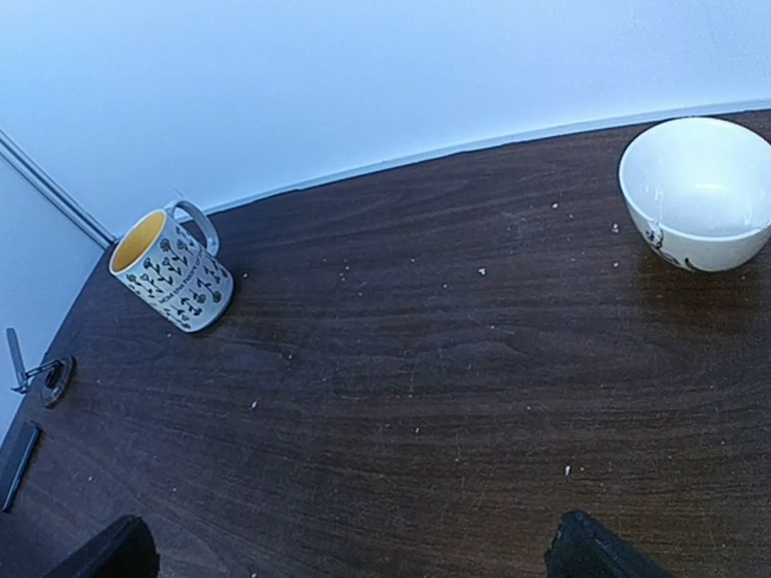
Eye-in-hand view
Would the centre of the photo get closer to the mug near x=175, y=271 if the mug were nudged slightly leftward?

no

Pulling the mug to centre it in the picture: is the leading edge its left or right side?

right

